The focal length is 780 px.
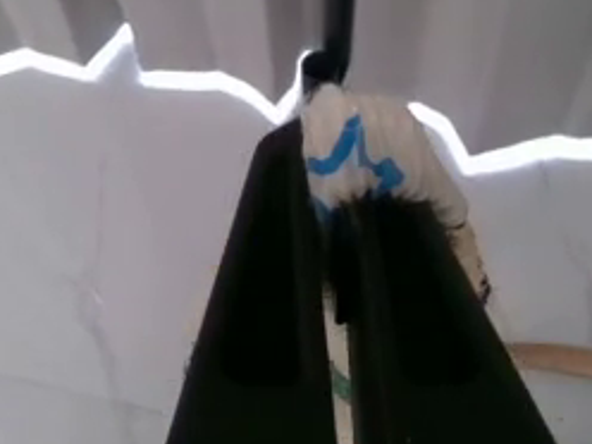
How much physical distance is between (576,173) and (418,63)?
31.6 centimetres

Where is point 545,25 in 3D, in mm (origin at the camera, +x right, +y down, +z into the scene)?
(350, -278, 1088)

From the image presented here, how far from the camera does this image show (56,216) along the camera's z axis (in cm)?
126.9

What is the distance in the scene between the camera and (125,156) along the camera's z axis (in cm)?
131.7

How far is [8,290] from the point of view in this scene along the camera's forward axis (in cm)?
121.3

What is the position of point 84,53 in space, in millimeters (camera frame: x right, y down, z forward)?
(-376, -300, 1345)

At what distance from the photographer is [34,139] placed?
4.367 ft

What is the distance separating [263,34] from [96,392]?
0.606 metres

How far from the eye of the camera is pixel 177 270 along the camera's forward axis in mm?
1231

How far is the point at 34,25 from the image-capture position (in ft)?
4.184

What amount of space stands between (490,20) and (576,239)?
0.380 m

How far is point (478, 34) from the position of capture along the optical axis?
1132 millimetres

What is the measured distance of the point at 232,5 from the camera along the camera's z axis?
3.864 feet

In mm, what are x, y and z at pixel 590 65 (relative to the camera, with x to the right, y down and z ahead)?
(435, -232, 1152)

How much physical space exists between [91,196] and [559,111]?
2.544 ft

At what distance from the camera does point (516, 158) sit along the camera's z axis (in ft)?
4.251

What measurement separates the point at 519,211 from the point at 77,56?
795 millimetres
